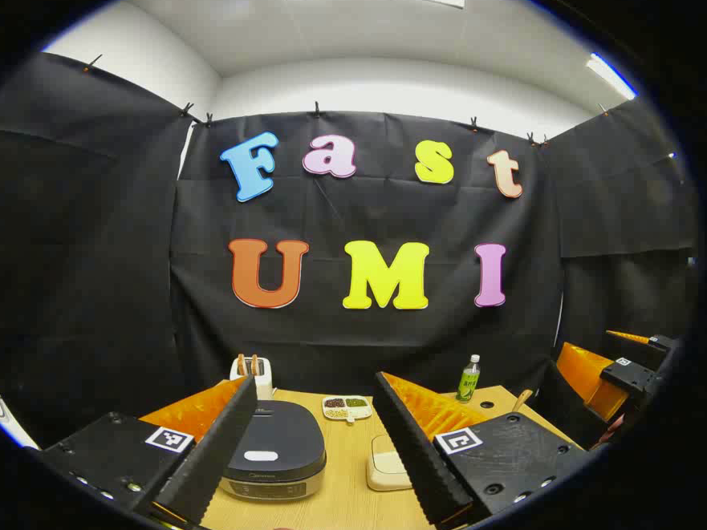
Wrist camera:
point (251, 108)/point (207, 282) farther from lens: Point (251, 108).
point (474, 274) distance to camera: 95.5 centimetres.
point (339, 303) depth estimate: 92.0 centimetres.
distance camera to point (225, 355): 85.1 centimetres.
